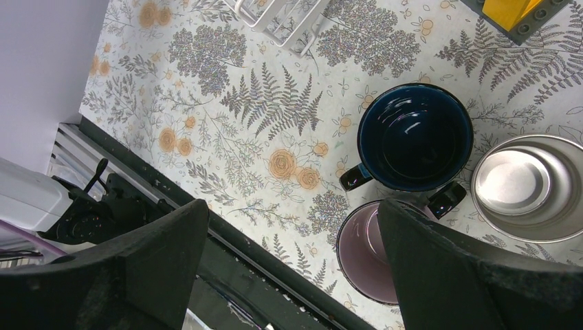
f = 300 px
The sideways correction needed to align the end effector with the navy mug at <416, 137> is 128mm to the right.
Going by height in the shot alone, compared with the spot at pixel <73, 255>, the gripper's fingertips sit higher.
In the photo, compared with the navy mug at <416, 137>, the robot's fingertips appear lower.
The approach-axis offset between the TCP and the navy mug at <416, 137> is 143mm.
